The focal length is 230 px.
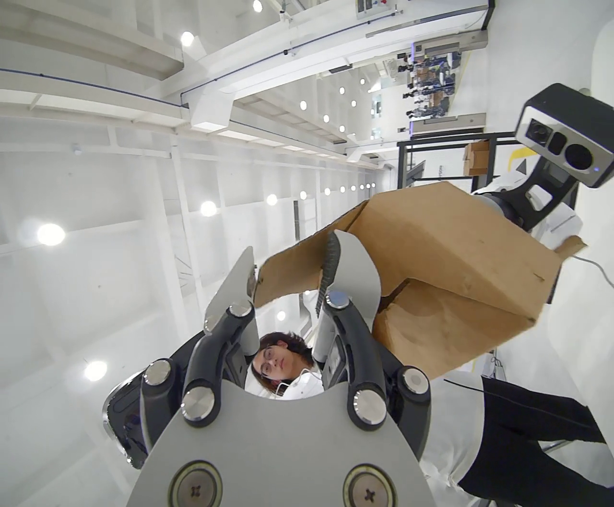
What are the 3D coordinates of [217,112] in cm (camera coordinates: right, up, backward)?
(-102.3, 181.6, -305.2)

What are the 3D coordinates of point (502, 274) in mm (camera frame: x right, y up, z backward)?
(85, -11, -88)

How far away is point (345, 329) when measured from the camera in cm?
7.8

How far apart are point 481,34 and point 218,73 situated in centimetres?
371.9

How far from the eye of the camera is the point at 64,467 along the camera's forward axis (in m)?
2.30

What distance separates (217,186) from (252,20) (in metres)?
2.74

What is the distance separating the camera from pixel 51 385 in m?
2.30

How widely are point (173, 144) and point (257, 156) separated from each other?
1451mm

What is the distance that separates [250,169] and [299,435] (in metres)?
4.40

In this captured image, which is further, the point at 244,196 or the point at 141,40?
the point at 244,196

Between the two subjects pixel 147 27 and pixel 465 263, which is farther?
pixel 147 27

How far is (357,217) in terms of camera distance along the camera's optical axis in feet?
0.44

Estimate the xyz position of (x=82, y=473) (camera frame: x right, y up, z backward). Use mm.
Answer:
(-2450, -2631, -2437)

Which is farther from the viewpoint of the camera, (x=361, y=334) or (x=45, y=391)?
(x=45, y=391)

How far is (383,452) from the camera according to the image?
5.0 cm

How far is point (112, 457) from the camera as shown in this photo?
269.3 cm

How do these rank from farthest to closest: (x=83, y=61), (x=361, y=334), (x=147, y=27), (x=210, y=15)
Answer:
1. (x=210, y=15)
2. (x=147, y=27)
3. (x=83, y=61)
4. (x=361, y=334)

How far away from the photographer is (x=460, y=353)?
0.10 m

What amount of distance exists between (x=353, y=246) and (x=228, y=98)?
12.205ft

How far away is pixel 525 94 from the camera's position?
1.97 meters

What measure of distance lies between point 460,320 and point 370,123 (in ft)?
21.23

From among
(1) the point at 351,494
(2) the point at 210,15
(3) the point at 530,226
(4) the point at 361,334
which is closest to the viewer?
(1) the point at 351,494

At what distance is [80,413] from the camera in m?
2.48
